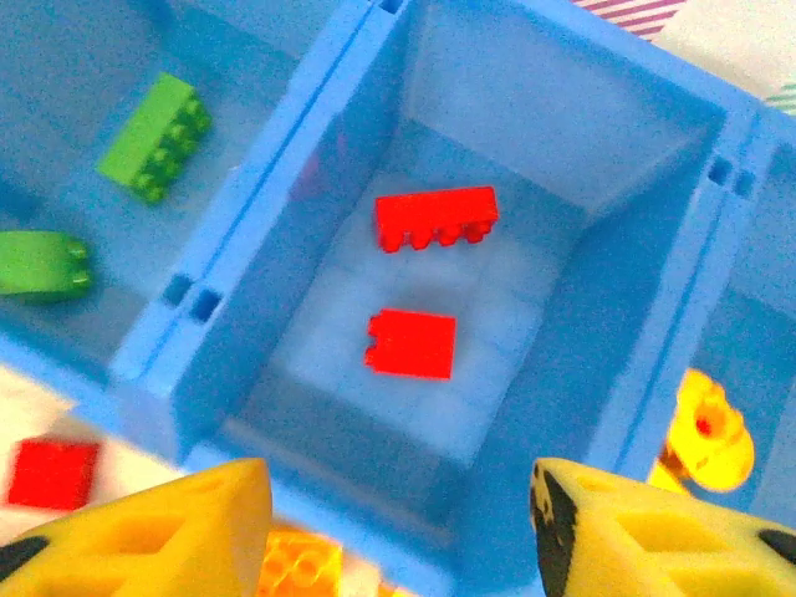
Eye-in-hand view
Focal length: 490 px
Q: Exchanging the red block near (413, 345) with the green brick near (158, 137), does the red block near (413, 345) travel toward the image's left or right side?
1: left
2: right
A: 1: left
Q: If a banner gradually covered the image from the top down, which of the green brick near (158, 137) or the red block near (413, 345) would be hidden first?
1: the red block
2: the green brick
A: 2: the green brick
Q: Going to the red block near (413, 345) after the green brick near (158, 137), would the gripper head left or right?
1: right
2: left
A: 1: right
